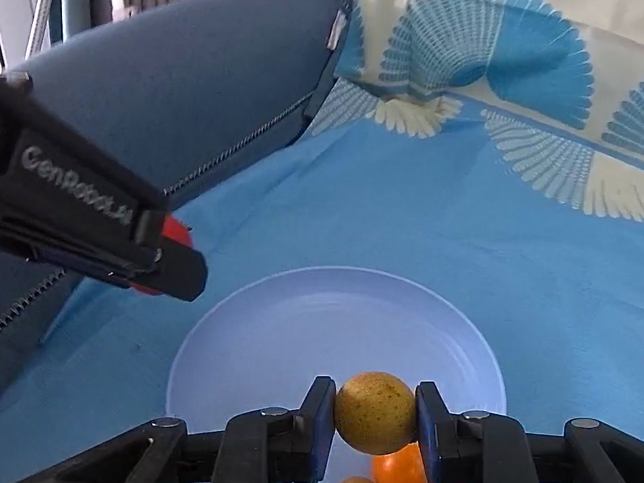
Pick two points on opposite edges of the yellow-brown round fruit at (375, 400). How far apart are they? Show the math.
Physical size ≈ 2.1 cm
Opposite edges: (375, 372), (375, 454)
Apparent size = 454 - 372 = 82 px
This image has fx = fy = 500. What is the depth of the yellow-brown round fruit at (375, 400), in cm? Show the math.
Depth = focal length * physical size / apparent size = 500 * 2.1 / 82 = 12.8 cm
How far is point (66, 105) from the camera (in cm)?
29.2
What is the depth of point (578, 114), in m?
0.516
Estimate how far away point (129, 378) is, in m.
0.286
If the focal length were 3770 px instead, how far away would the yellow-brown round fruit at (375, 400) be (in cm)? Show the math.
Depth = focal length * physical size / apparent size = 3770 * 2.1 / 82 = 96.5 cm
